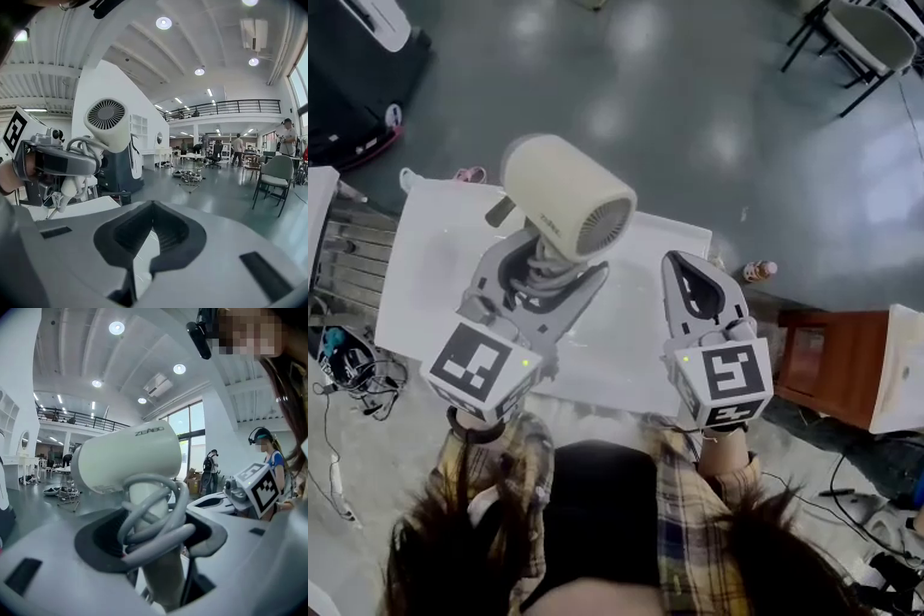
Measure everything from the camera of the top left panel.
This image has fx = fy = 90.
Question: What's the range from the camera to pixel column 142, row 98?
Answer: ~10.5 ft.

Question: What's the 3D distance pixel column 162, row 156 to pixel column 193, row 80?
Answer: ~18.8 ft.

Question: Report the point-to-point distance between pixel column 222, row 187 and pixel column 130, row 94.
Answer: ~12.1 ft.

